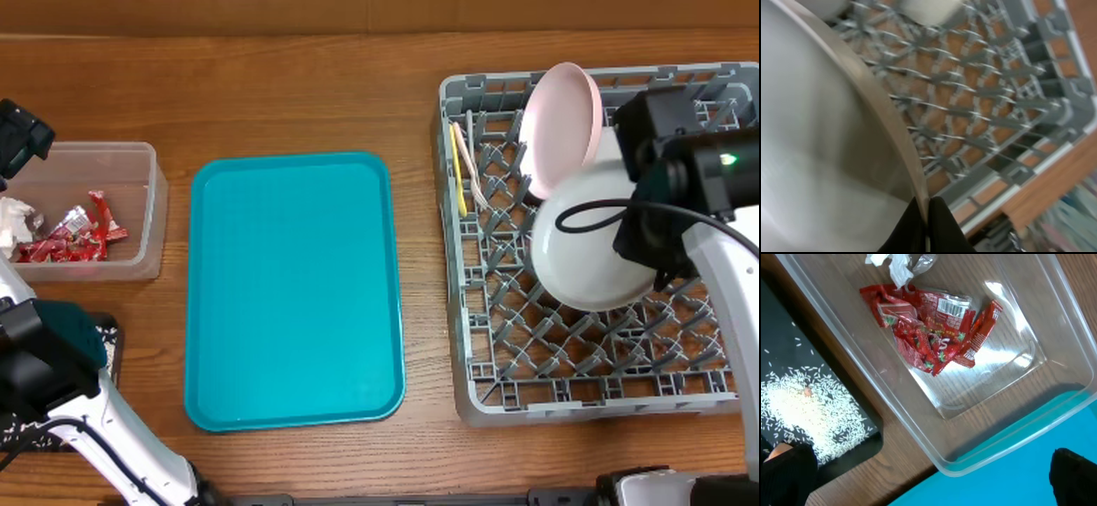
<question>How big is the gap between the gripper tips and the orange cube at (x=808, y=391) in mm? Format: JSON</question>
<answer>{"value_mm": 277}</answer>
